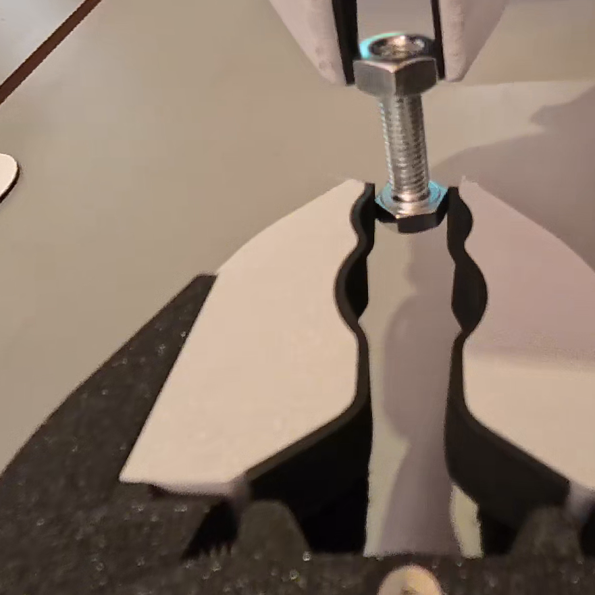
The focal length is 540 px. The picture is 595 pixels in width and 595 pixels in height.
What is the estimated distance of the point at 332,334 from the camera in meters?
0.085

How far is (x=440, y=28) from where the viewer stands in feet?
0.312

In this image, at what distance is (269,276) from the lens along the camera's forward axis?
9.7 cm

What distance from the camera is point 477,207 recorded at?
0.353 feet

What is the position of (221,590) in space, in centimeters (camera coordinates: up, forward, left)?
(-2.6, 5.6, 0.6)

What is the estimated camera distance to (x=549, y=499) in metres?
0.064

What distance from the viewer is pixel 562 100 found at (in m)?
0.257

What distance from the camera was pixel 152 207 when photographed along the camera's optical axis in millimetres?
322

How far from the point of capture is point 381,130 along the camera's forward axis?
293 millimetres

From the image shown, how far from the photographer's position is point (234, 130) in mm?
337
